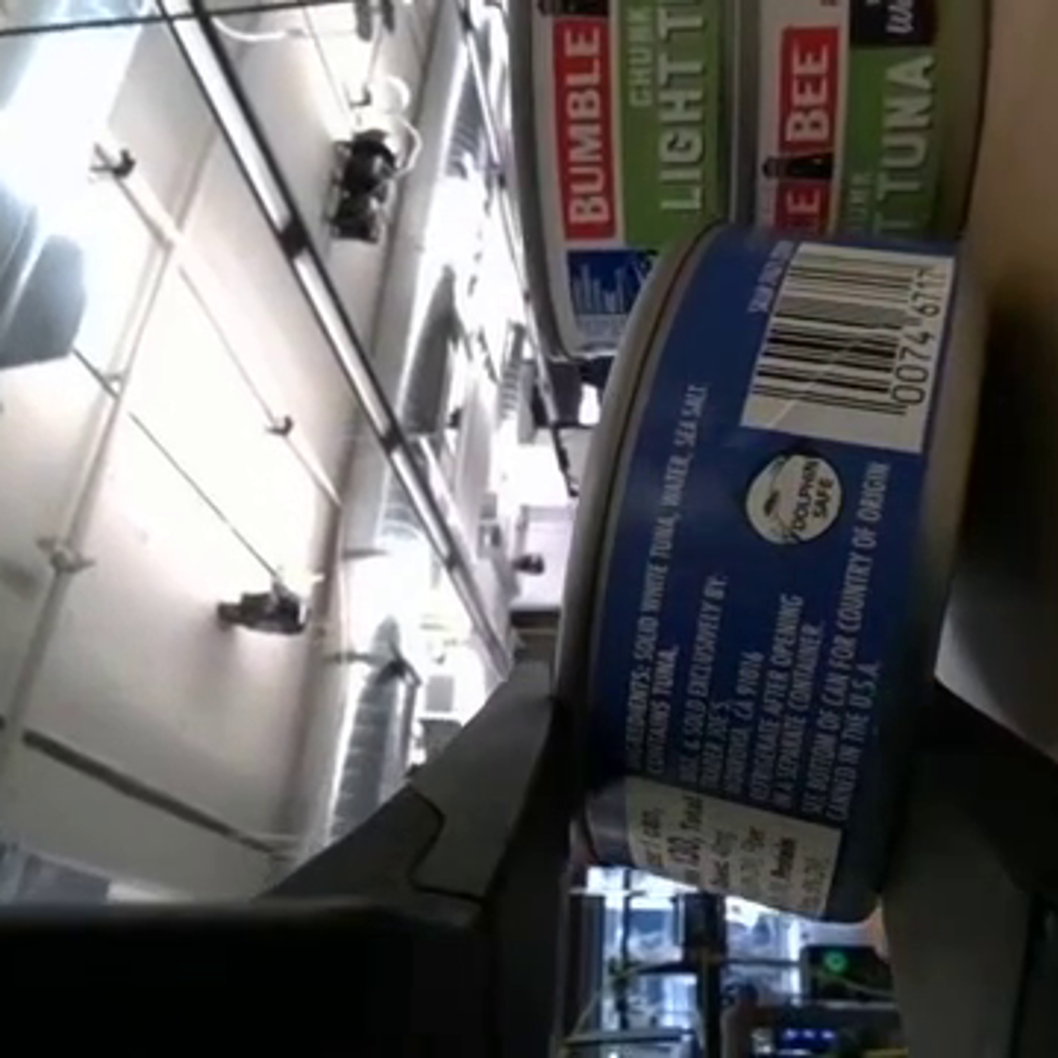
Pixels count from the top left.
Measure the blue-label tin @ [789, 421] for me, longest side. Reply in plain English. Roughly 7.3 cm.
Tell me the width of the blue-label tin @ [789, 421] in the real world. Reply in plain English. 3.6 cm, roughly.
